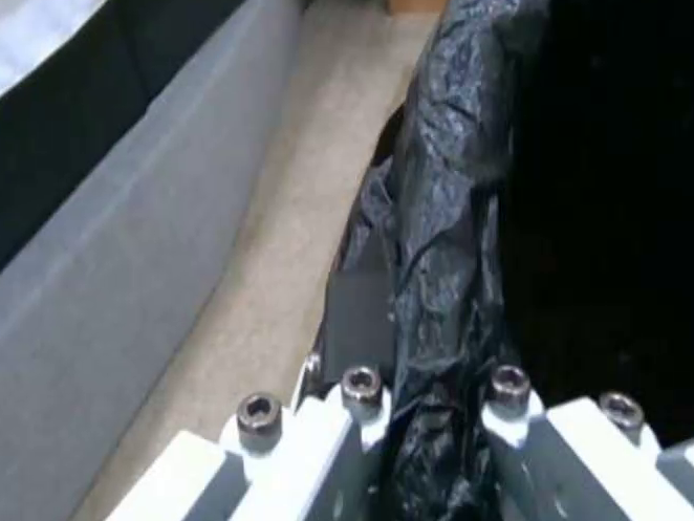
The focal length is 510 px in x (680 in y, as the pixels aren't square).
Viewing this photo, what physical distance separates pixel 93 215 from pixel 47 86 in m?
0.09

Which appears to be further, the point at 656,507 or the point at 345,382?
the point at 345,382

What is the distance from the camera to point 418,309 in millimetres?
103

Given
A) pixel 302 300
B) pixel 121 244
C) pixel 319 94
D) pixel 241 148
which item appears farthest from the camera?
pixel 319 94

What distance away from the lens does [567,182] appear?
0.679ft

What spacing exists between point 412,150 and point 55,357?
40.5 cm

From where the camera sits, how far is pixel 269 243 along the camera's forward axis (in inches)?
27.11

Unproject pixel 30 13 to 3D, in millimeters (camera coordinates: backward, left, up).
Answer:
(-347, 215, 126)

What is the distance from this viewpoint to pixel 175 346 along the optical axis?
57.5 cm

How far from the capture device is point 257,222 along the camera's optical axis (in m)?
0.72

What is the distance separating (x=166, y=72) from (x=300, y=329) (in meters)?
0.27

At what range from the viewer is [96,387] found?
471 mm

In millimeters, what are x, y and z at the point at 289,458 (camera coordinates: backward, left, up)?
(-80, 9, -23)

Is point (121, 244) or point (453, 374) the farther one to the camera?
point (121, 244)

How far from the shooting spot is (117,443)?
50.9 cm

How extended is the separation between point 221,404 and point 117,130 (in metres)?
0.23

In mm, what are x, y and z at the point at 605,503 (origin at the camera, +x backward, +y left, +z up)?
(-70, -36, -25)

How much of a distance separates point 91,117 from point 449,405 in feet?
1.55

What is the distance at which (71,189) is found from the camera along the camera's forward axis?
0.46 m

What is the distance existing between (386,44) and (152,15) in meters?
0.59

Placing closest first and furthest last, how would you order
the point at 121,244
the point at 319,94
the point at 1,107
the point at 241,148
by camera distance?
the point at 1,107, the point at 121,244, the point at 241,148, the point at 319,94

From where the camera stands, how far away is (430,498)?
0.301ft

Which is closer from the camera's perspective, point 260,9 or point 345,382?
point 345,382
